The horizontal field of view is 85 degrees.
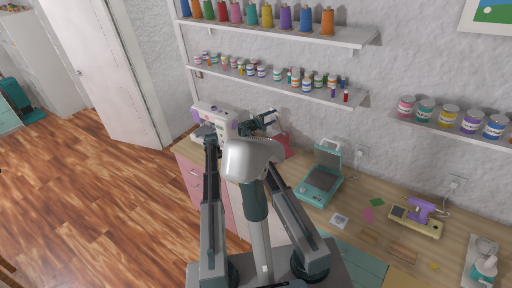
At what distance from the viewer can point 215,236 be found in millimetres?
1012

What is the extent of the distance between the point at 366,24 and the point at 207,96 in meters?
1.408

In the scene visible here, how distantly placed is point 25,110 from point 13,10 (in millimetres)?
1463

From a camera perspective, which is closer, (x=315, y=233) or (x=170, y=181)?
(x=315, y=233)

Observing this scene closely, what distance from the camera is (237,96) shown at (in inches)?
83.24

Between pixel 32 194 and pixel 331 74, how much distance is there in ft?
11.025

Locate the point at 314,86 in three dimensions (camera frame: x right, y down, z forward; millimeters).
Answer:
(314, -309, 1516)

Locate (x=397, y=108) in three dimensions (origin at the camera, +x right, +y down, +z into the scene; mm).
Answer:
(649, -163, 1293)

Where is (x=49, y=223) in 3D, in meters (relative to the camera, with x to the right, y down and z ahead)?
(-1.996, 0.768, 2.726)

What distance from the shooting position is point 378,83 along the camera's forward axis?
1400 millimetres

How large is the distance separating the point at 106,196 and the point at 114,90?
1.139 metres

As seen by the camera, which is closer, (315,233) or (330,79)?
(315,233)

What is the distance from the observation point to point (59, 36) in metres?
2.899

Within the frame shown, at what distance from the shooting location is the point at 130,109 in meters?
3.172

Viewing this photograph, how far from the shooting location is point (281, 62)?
169.2cm

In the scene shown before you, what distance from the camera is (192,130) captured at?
373.5 cm

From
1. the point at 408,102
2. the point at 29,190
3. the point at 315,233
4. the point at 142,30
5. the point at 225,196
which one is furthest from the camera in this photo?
the point at 29,190

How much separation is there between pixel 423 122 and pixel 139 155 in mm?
3089

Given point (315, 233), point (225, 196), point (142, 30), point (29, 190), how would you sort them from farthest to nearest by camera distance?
point (29, 190) → point (142, 30) → point (225, 196) → point (315, 233)

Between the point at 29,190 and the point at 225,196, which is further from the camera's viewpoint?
the point at 29,190

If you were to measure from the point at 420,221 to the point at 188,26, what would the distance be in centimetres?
189.2

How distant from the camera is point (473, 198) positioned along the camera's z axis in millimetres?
1427

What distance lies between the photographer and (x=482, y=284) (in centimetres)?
118.3
